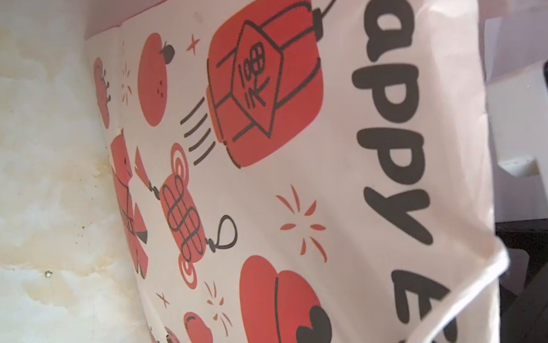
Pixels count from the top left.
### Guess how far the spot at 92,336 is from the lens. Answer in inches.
11.5 in

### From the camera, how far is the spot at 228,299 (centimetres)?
16.0 cm

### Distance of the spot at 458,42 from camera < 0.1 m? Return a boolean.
true

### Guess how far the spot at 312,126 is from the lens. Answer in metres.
0.102 m

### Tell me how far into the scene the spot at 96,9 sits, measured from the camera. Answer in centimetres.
28.1 cm

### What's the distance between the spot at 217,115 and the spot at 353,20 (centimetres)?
6.9 cm

